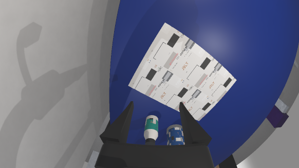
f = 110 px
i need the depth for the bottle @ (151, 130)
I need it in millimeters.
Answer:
320
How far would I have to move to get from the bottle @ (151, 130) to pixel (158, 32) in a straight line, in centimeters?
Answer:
28.1
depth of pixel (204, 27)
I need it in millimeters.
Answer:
237
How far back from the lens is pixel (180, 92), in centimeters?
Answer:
33.0
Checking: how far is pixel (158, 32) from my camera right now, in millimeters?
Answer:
257
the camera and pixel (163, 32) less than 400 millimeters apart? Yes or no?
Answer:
yes
